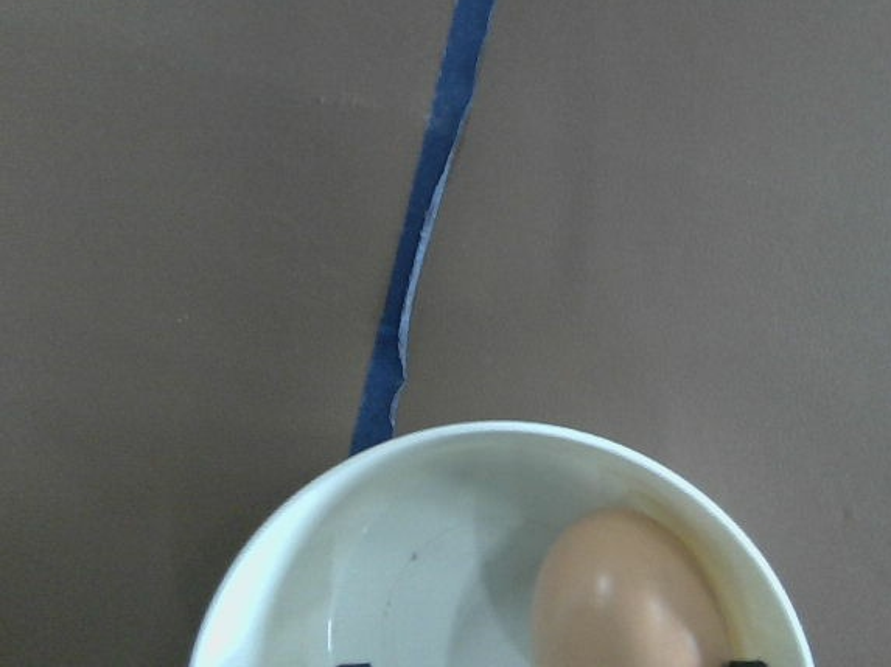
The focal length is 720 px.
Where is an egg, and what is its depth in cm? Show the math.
Pixel: (624, 597)
Endpoints: (535, 587), (708, 587)
Size in the image = 708 - 535 = 173 px
Physical size ≈ 4.0 cm
Distance = focal length × physical size / size in the image = 720 × 4.0 / 173 = 16.6 cm
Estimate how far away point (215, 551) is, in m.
0.187
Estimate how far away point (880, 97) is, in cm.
18.5
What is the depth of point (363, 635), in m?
0.177
